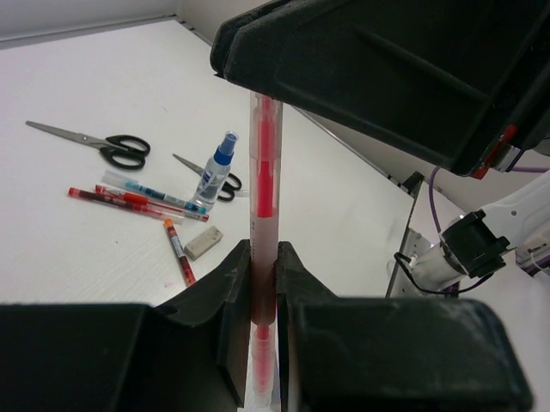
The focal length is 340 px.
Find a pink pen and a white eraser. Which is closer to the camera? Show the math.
Pink pen: pixel (266, 116), depth ≈ 9.7 cm
White eraser: pixel (210, 236), depth ≈ 44.4 cm
Compare the depths: 9.7 < 44.4
Closer: pink pen
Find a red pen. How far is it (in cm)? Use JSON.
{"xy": [173, 235], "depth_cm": 42.4}
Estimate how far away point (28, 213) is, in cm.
37.1
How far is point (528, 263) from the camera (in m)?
0.76
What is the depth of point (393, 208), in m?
0.69
